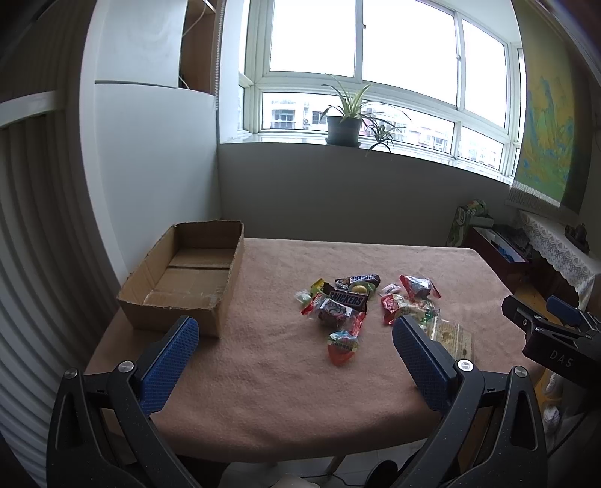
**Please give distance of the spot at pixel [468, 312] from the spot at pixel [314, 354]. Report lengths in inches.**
12.1

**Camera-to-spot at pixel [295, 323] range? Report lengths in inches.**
12.9

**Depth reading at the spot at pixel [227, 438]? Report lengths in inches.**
6.9

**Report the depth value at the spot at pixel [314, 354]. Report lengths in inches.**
11.2

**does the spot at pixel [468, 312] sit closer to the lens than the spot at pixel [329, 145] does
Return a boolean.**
true

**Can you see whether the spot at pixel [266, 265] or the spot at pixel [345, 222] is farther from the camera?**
spot at pixel [345, 222]

